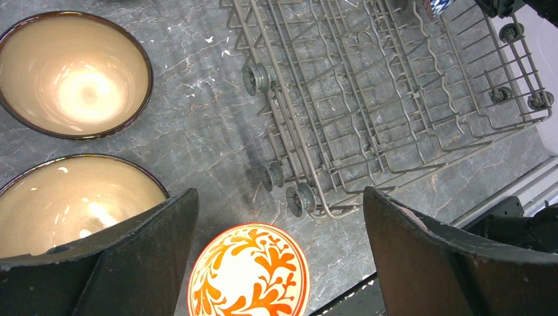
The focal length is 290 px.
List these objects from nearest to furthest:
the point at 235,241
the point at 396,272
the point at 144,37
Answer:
1. the point at 396,272
2. the point at 235,241
3. the point at 144,37

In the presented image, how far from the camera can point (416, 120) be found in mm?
450

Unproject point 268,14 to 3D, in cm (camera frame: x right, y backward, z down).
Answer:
(-2.1, -38.2, -19.5)

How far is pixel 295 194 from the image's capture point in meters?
0.250

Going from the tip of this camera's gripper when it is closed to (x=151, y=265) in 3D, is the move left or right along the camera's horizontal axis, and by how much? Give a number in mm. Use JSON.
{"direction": "left", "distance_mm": 43}

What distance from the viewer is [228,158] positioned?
1.074 feet

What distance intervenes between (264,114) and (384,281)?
0.864 feet

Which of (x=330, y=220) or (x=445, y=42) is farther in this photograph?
(x=445, y=42)

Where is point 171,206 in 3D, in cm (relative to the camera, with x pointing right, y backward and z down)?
(-4.5, -11.4, 1.9)

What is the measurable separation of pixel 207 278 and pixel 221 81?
0.220 metres

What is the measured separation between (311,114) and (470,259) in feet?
1.072

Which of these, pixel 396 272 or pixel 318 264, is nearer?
pixel 396 272

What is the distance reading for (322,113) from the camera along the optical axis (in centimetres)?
38.8

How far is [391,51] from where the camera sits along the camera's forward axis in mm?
460

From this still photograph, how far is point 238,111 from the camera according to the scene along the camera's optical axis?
1.123 ft

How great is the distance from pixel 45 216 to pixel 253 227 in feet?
0.559

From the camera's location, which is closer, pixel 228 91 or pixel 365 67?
pixel 228 91

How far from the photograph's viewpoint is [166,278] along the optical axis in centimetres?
10.7

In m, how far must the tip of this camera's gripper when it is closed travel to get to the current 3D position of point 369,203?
0.045

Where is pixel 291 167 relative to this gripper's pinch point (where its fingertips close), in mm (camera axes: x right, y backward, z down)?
(12, -203, -8)

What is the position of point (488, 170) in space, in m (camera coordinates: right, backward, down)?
(0.363, -0.499, 0.020)

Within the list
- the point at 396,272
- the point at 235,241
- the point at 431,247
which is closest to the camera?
the point at 431,247

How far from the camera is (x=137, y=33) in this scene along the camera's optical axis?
314 mm

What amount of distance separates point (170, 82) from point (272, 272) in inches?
9.33

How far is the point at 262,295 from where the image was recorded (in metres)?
0.296

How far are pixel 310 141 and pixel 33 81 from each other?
284mm

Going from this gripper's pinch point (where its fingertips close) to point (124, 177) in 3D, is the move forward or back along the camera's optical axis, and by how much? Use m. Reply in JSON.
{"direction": "forward", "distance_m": 0.088}
